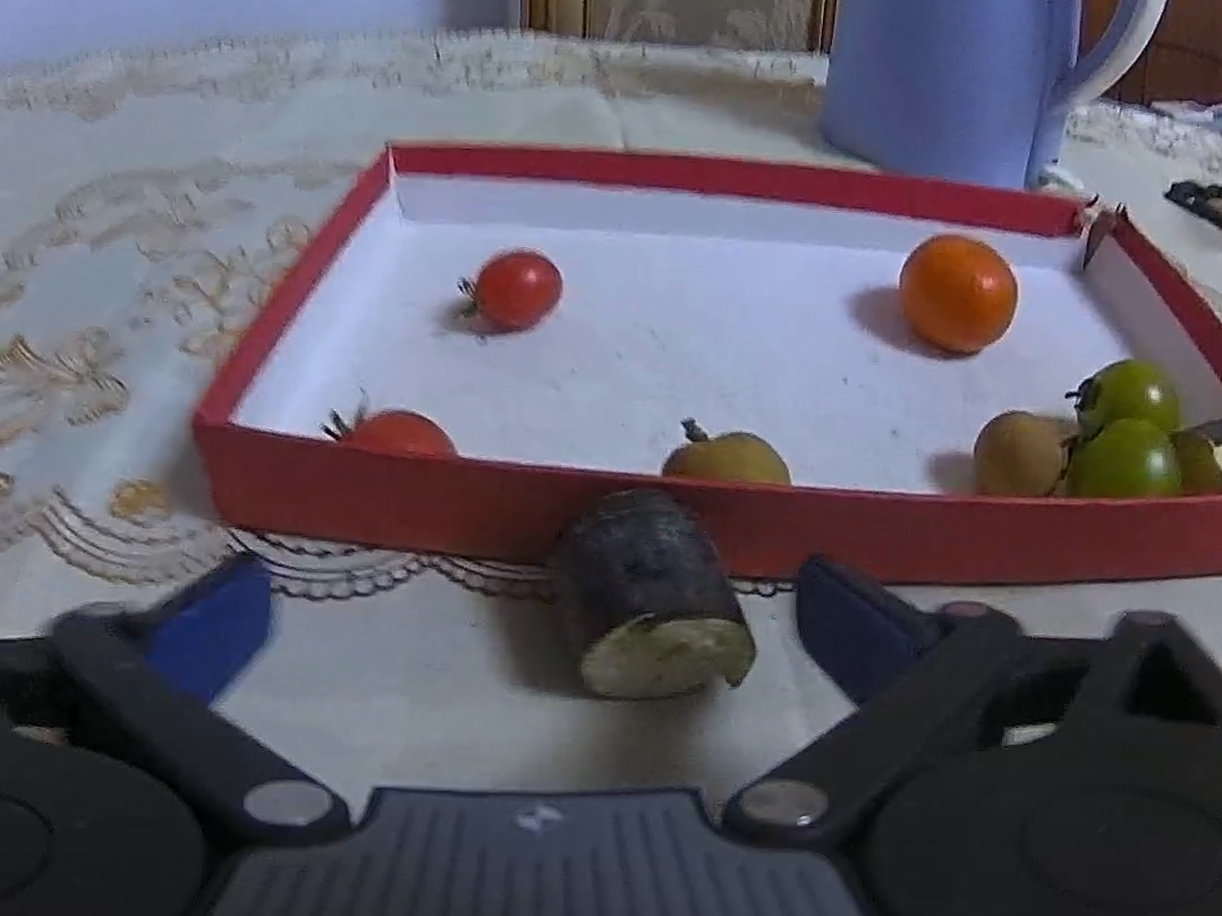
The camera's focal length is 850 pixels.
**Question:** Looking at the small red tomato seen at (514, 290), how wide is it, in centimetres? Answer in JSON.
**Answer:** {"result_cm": 2.8}

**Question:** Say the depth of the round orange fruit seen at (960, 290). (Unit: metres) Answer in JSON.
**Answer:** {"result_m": 0.255}

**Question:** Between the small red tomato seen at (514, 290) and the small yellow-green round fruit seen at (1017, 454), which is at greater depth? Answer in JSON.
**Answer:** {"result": "small red tomato"}

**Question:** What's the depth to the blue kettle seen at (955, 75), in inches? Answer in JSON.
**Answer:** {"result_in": 15.1}

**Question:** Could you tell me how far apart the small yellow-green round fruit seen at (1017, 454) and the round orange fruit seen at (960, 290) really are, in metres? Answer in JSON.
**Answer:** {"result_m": 0.077}

